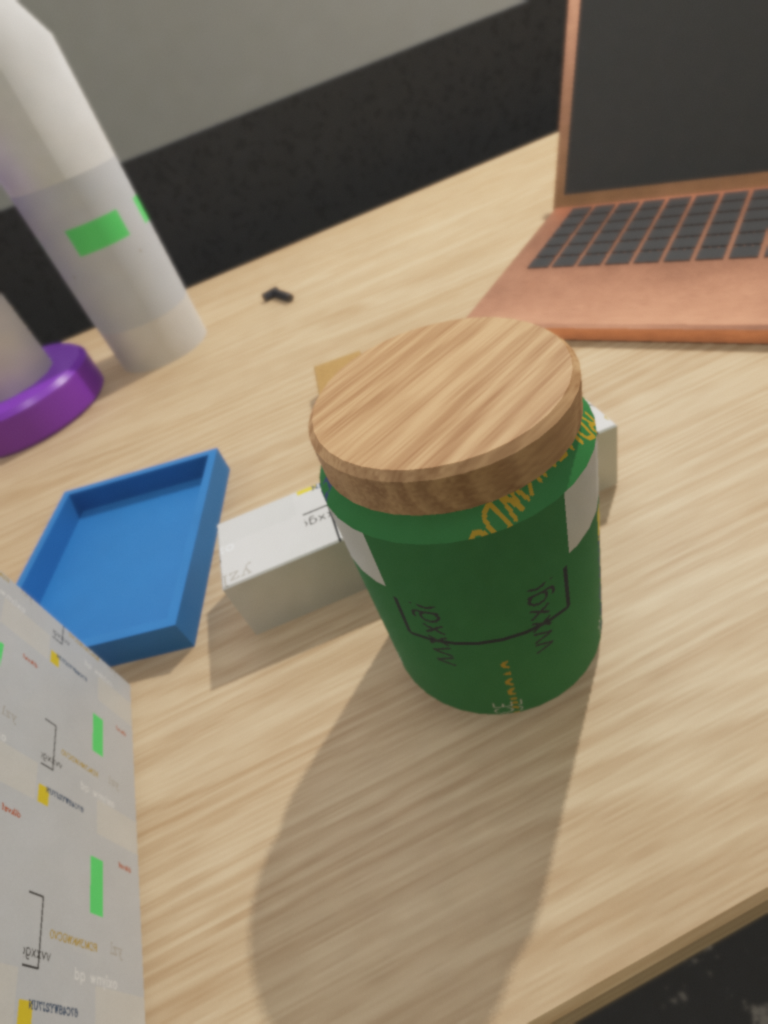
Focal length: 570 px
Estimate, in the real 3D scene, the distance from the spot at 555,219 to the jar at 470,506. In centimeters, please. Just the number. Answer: 44.8
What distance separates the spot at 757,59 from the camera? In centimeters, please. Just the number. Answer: 40.2
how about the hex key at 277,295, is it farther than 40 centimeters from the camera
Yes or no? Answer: Yes.
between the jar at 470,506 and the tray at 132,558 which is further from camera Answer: tray
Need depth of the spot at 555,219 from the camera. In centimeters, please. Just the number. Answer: 48.5
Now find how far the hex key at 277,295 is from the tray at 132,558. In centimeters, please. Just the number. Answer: 33.7
